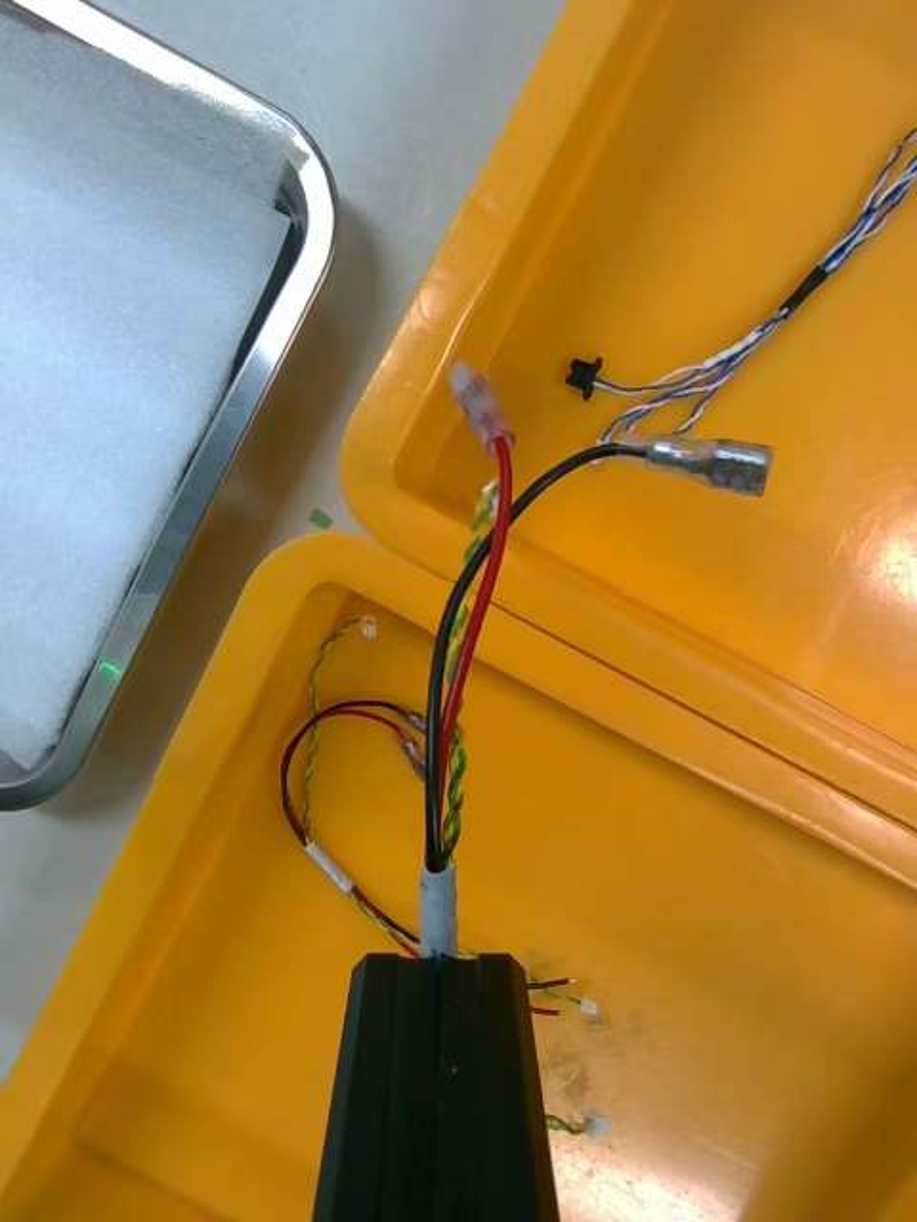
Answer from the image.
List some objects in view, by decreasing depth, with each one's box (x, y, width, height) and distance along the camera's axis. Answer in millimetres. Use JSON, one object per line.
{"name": "yellow plastic tray", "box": [0, 537, 917, 685], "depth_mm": 291}
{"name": "white foam sheet", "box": [0, 13, 288, 755], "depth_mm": 262}
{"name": "blue white wire harness", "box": [567, 128, 350, 315], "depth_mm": 260}
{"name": "yellow plastic tray", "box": [342, 0, 575, 827], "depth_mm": 255}
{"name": "silver metal tray", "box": [0, 0, 334, 810], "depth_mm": 231}

